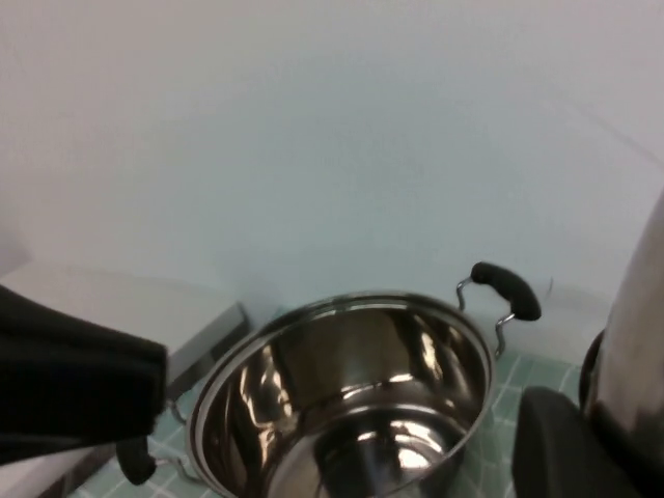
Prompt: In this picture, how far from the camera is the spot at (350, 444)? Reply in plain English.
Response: The distance between the lens and the spot at (350, 444) is 22.9 inches.

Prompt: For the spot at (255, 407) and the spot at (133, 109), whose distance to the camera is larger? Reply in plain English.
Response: Between the spot at (255, 407) and the spot at (133, 109), the object deeper in the scene is the spot at (133, 109).

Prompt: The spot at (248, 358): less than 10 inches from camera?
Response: no

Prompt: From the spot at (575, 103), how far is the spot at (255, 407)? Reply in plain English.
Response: As the crow flies, the spot at (575, 103) to the spot at (255, 407) is 14.2 inches.

